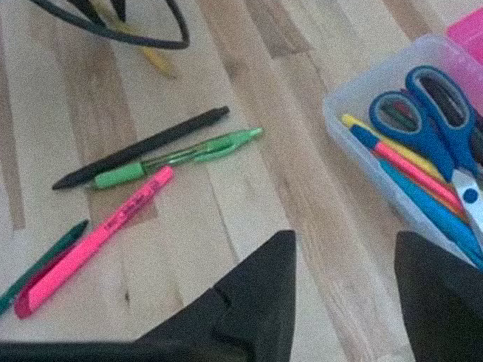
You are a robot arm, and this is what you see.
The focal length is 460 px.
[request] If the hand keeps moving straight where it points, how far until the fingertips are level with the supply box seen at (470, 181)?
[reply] Approx. 21.5 centimeters
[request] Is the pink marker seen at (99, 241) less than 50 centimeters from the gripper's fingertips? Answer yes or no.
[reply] Yes
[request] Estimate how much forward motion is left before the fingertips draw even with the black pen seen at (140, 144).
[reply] Approx. 24.8 centimeters
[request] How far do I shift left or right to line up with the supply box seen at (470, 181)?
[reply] Right: 11.2 centimeters
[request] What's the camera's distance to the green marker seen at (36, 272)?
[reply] Approx. 30.8 centimeters
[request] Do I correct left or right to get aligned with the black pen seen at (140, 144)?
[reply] Left
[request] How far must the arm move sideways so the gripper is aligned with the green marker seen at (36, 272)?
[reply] Left: 19.2 centimeters
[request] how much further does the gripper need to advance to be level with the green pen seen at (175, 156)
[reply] Approx. 24.2 centimeters
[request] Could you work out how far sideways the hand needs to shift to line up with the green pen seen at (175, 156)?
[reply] Left: 11.0 centimeters
